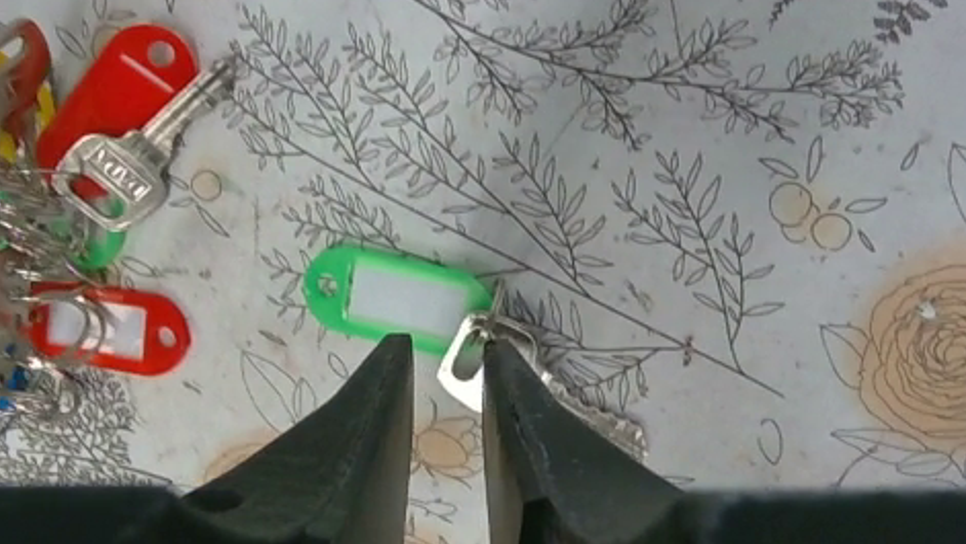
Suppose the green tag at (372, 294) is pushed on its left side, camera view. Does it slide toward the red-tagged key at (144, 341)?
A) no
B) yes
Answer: A)
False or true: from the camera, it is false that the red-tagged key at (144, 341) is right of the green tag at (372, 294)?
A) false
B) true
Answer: B)
